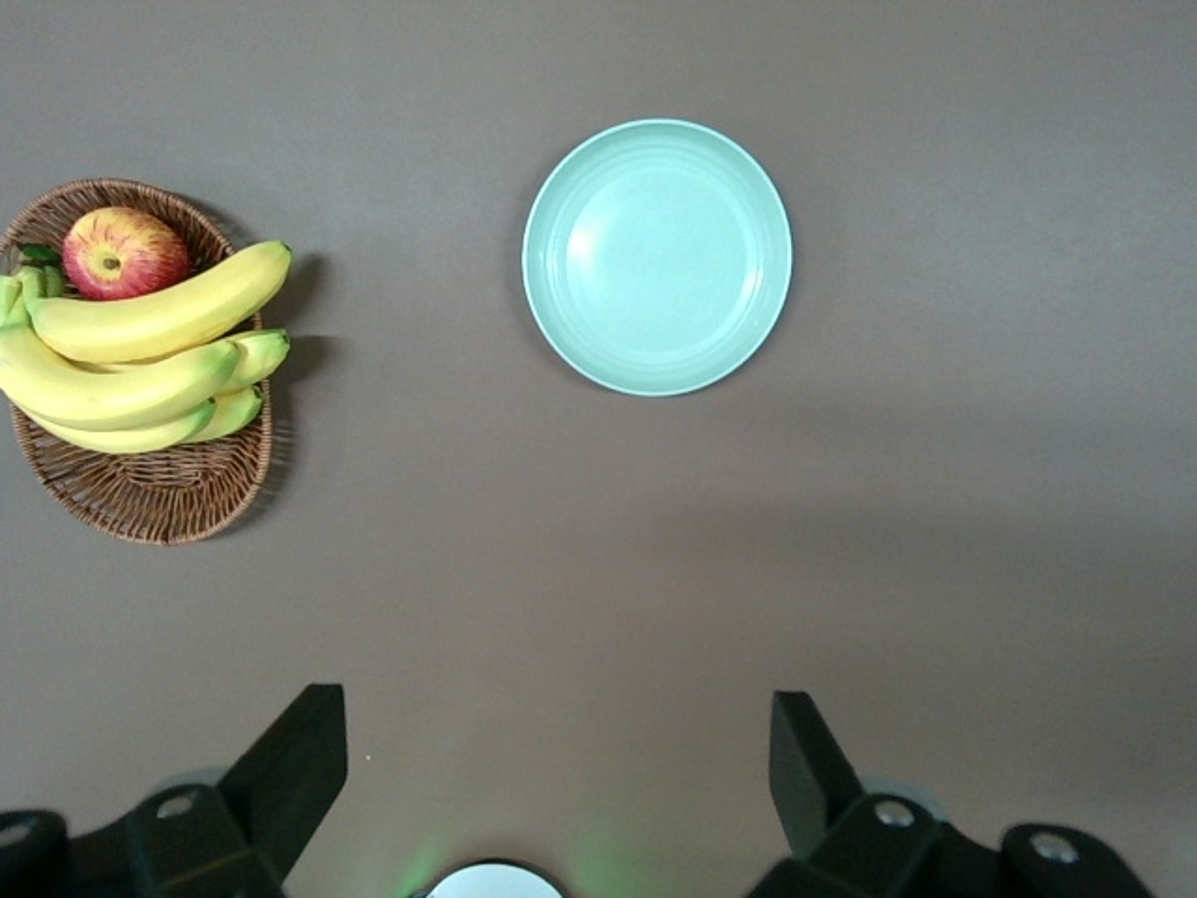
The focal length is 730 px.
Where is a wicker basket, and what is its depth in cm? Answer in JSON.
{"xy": [169, 496], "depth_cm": 59.3}
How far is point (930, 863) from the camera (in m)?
0.096
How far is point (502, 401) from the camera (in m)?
0.585
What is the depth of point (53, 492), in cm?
57.2
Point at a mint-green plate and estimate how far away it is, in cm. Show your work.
Position in the image: (659, 247)
Endpoints: (560, 354), (753, 161)
Size in the image = √((753 - 560)² + (354 - 161)²) = 273 px
Real size ≈ 19.8 cm
Distance from the camera = focal length × real size / size in the image = 730 × 19.8 / 273 = 52.9 cm
